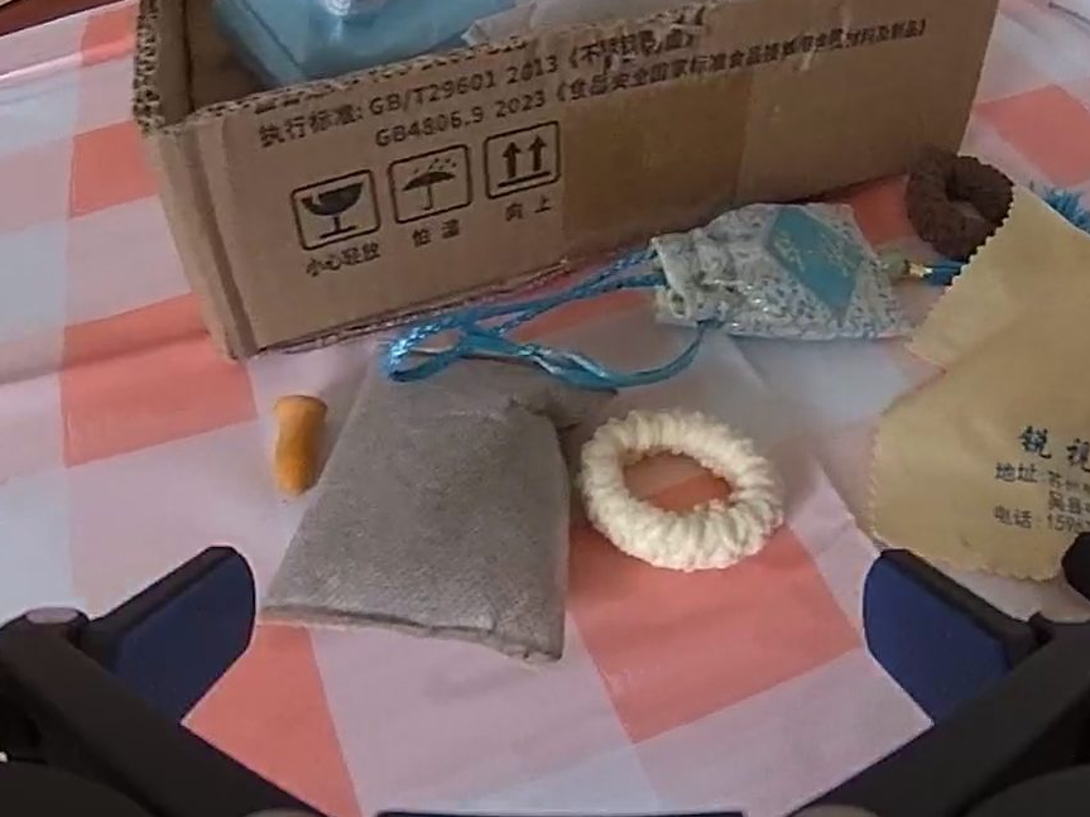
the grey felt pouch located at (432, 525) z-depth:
19.0 centimeters.
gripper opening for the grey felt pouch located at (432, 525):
5.6 centimeters.
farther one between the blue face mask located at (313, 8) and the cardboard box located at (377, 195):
The blue face mask.
